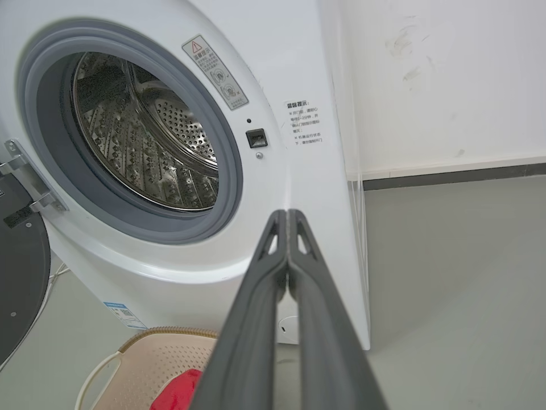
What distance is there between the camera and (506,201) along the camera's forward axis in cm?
76.6

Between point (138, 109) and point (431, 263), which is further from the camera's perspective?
point (138, 109)

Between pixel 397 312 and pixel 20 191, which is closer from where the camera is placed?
pixel 20 191

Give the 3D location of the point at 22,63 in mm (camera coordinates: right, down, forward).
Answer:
(-324, -182, 353)

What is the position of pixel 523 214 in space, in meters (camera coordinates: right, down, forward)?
(0.675, 0.027, 0.711)

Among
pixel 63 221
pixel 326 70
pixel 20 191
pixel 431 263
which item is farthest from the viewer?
pixel 431 263

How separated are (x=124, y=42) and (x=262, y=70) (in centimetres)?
16.3

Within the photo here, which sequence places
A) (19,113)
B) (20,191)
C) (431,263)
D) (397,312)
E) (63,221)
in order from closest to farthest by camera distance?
(19,113)
(20,191)
(63,221)
(397,312)
(431,263)

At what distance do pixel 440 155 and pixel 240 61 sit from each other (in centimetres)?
81.4

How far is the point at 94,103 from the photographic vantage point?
604 mm

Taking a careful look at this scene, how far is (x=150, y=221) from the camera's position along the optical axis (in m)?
0.526

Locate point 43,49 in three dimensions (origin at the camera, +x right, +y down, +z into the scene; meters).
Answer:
(-0.278, -0.188, 0.331)

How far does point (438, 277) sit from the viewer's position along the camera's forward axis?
2.121 feet

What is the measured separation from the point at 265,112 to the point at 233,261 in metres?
0.273

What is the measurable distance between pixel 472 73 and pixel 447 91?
0.230 ft

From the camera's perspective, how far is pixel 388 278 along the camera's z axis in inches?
26.99

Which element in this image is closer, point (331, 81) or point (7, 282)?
point (331, 81)

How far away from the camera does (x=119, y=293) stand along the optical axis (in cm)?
62.8

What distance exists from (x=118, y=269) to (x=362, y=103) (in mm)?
776

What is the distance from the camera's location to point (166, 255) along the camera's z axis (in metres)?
0.528

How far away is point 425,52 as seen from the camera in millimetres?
718

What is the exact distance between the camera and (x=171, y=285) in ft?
1.803

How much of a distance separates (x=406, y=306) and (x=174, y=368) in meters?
0.528
